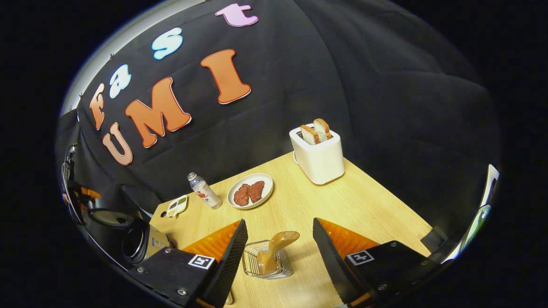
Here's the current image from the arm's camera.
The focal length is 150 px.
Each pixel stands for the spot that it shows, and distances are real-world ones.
Between the spot at pixel (259,167) and the spot at pixel (214,236), how far is it? Tell me briefly.

Close to 25.4 in.

Tell me the distance from the camera to the spot at pixel (231,62). Tell me briefly.

Approximately 21.9 in.

What's the difference between how far the spot at pixel (271,85) is and how far the spot at pixel (214,236) is from the camera? Tell me briefly.

Close to 21.3 in.

